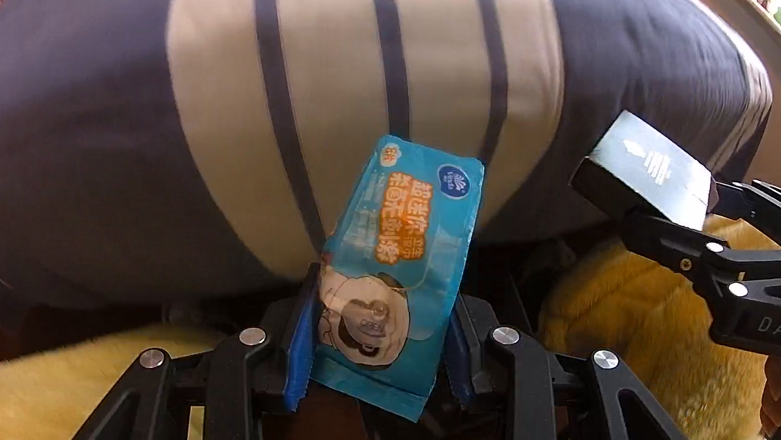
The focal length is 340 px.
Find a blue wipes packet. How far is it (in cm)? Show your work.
Pixel: (402, 261)
Edge pixels: (325, 259), (457, 292)
Apparent size = √((457 - 325)² + (292 - 259)²) = 136 px
True size ≈ 3.9 cm
Depth = focal length × true size / apparent size = 340 × 3.9 / 136 = 9.8 cm
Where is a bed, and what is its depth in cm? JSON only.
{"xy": [101, 77], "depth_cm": 11.4}
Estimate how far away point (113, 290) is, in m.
0.210
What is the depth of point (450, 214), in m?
0.103
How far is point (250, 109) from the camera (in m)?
0.140
